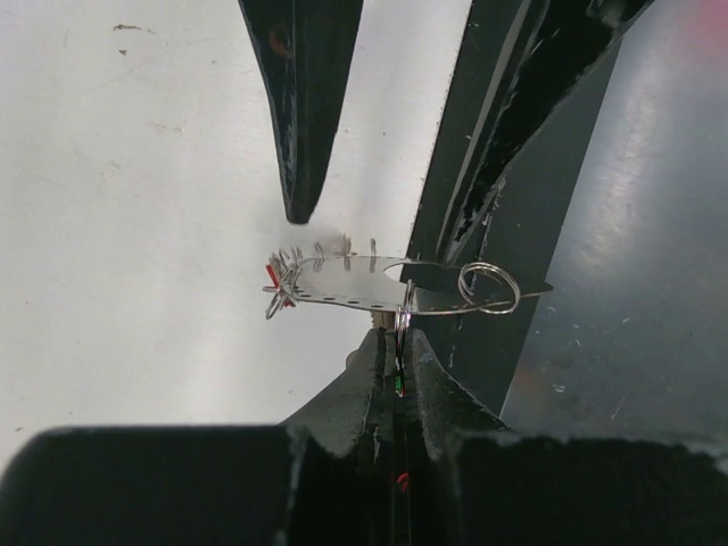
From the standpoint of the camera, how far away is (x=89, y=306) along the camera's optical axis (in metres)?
0.396

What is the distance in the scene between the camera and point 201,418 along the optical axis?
426 mm

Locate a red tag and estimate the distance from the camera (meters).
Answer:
[271,272], 0.398 meters

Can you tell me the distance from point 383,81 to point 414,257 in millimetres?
140

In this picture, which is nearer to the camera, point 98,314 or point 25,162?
point 25,162

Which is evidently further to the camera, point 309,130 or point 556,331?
point 556,331

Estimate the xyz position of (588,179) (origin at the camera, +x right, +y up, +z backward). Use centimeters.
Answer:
(19.4, 8.1, -41.1)

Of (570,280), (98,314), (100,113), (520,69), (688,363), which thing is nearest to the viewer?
(520,69)

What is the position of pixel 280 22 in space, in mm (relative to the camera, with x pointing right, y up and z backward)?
(-16, 49, -98)

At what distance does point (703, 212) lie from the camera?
1.408 ft

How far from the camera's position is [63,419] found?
16.35 inches

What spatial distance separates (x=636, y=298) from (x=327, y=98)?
16.47 inches

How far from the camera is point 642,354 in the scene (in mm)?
454

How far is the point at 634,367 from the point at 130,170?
0.471m

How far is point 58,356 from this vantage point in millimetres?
403

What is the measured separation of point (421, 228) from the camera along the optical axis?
0.406m

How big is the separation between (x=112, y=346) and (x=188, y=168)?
15.4 centimetres

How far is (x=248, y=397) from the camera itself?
426 mm
